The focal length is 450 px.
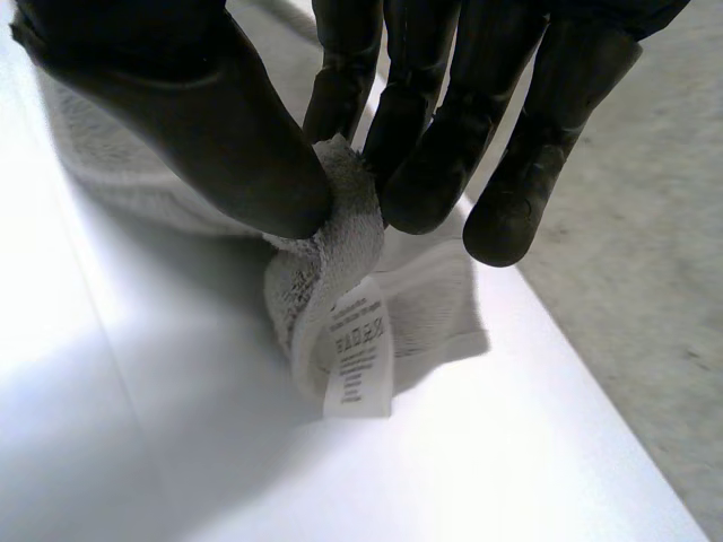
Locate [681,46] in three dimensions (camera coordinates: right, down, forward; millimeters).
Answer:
(363, -247, 493)

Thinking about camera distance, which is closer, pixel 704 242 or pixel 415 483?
pixel 415 483

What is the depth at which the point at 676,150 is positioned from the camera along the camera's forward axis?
1.652 ft

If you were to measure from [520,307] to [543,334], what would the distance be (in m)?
0.046

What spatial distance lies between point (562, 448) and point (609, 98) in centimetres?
41.5

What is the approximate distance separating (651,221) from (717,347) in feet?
0.515

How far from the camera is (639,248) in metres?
0.533

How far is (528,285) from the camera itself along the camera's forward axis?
0.599 meters

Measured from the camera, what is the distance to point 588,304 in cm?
57.4

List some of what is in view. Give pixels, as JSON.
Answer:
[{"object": "white label", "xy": [359, 365]}]

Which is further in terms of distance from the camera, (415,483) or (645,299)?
(645,299)

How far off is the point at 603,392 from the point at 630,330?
0.088 m

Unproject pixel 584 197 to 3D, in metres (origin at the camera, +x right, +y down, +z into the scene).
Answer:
(0.290, -0.090, 0.566)

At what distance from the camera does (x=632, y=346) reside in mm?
546

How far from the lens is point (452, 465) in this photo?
0.380 meters

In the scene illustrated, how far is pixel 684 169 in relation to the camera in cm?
50.1

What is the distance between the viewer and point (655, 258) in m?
0.524
